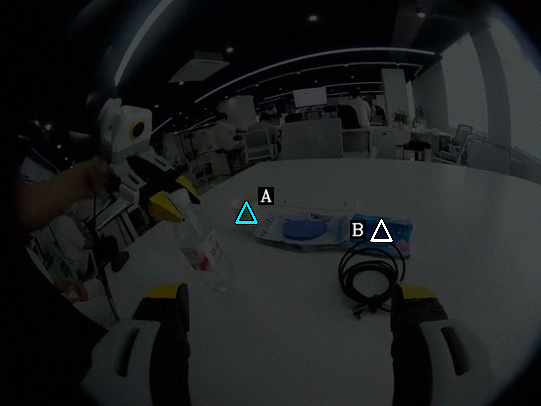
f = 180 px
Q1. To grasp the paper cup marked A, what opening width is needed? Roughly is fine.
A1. Roughly 65 mm

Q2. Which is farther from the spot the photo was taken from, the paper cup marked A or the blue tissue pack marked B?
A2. The paper cup

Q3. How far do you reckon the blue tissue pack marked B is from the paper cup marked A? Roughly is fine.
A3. Roughly 325 mm

